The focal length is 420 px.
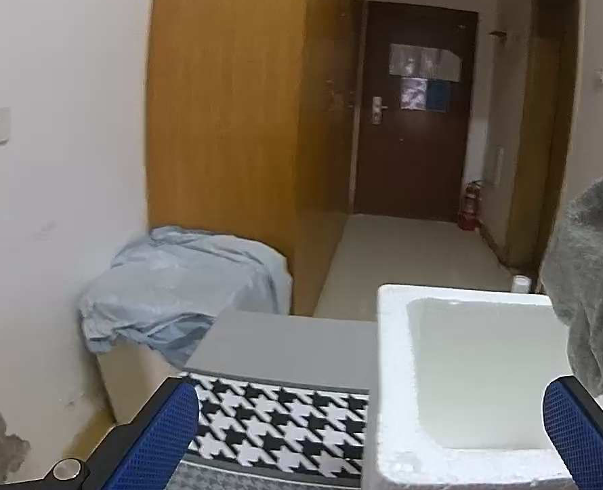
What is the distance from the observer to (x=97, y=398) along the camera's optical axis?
1233 millimetres

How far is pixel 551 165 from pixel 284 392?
251.2 cm

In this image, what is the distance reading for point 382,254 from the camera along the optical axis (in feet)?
9.755

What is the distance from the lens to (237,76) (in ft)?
4.377

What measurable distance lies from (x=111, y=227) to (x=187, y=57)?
2.096 feet

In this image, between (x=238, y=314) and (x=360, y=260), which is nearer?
(x=238, y=314)

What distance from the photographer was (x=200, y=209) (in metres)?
1.513

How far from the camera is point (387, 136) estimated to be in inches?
146.57

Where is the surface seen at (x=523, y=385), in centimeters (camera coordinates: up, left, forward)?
(-10.9, -16.7, 27.3)

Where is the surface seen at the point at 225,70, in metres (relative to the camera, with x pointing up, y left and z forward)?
(0.596, 0.278, 1.334)

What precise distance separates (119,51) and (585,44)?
2.062m

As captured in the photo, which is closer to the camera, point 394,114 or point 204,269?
point 204,269

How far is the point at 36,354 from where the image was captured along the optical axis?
3.141ft

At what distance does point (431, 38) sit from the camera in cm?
335.8

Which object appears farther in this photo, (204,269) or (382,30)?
(382,30)

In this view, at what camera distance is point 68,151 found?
1.053m

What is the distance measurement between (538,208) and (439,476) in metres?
2.918

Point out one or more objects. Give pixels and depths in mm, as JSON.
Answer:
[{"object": "houndstooth cloth", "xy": [265, 417], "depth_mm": 382}]
